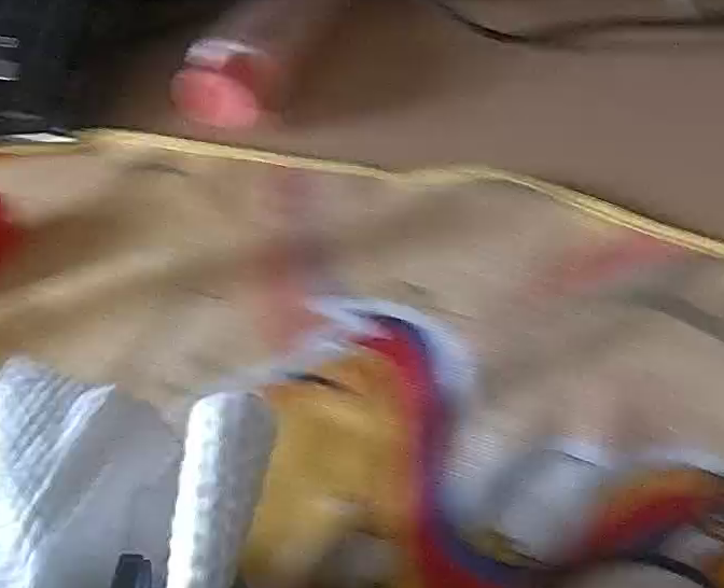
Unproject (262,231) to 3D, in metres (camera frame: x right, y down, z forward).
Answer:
(-0.033, -0.021, 0.272)

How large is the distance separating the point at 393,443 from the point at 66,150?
0.213 m

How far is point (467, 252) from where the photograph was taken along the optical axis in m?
0.246

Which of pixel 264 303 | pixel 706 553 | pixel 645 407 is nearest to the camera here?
pixel 706 553

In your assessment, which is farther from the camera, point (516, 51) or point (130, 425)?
point (516, 51)

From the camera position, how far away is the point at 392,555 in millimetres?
188

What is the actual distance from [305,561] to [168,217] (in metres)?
0.149

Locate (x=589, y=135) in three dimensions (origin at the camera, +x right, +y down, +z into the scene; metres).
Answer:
(0.081, -0.056, 0.272)

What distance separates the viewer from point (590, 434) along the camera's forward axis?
0.650 feet

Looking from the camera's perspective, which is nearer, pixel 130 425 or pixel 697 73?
pixel 130 425

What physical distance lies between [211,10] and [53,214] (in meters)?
0.143

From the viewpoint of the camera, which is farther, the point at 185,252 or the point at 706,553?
the point at 185,252

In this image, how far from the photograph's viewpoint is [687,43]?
0.960 feet

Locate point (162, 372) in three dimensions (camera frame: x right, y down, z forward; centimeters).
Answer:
(-6.1, 2.4, 24.3)

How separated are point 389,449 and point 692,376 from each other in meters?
0.084

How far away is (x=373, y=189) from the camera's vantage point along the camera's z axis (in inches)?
10.76

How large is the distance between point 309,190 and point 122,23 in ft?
0.520

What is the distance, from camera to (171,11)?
1.279 ft

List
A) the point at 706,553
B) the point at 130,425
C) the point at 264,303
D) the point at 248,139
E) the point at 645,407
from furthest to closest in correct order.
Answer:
1. the point at 248,139
2. the point at 264,303
3. the point at 645,407
4. the point at 706,553
5. the point at 130,425

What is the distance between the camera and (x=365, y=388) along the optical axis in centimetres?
22.2

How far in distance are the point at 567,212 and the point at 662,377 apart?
6.5 centimetres

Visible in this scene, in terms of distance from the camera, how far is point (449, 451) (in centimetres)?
20.3

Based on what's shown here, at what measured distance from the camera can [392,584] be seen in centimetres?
18.3
